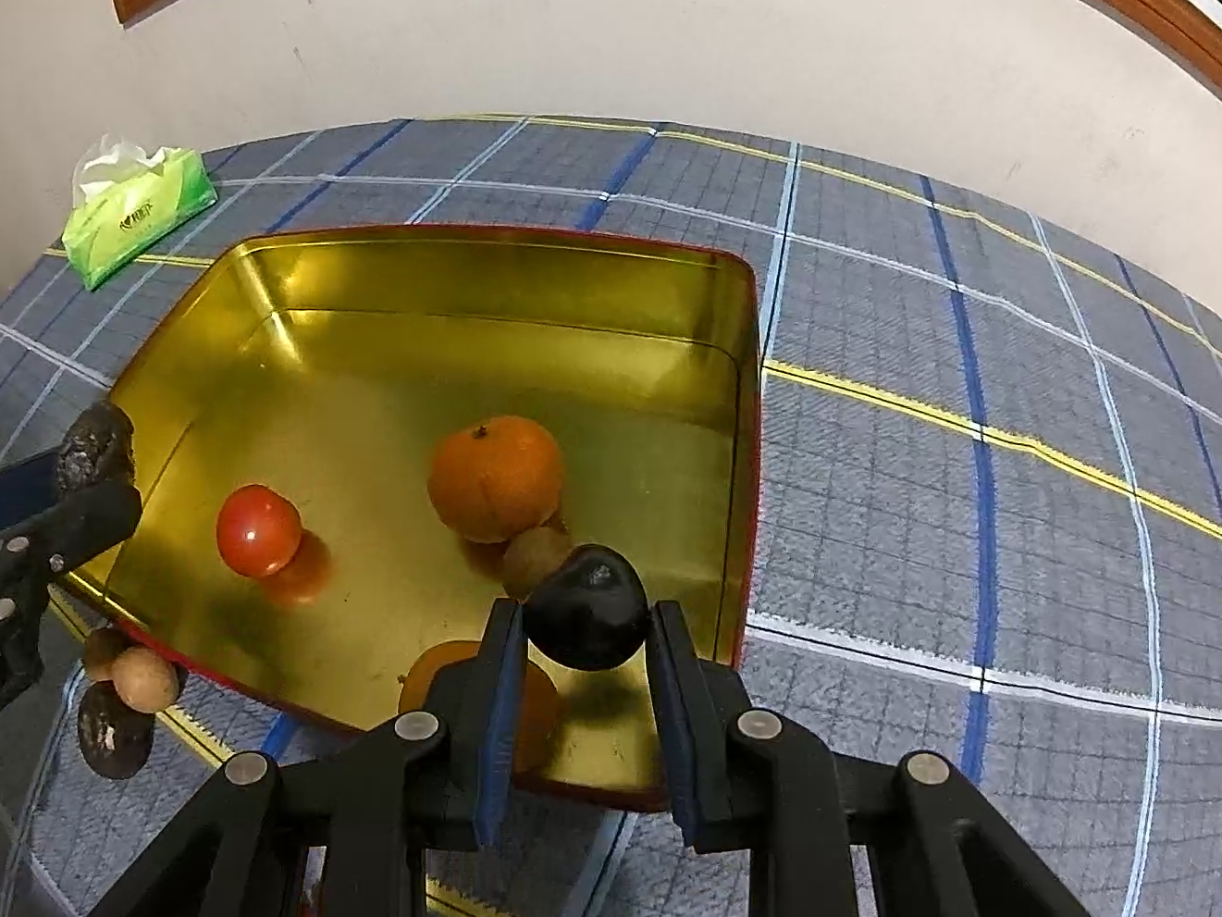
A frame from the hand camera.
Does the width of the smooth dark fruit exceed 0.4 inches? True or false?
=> True.
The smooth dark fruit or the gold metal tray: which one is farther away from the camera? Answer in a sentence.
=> Comparing the smooth dark fruit with the gold metal tray, the object at greater depth is the gold metal tray.
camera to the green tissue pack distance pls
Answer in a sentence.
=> The picture puts the green tissue pack at a depth of 12.2 inches.
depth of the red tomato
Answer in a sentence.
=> The red tomato lies at roughly 6.3 inches from the camera.
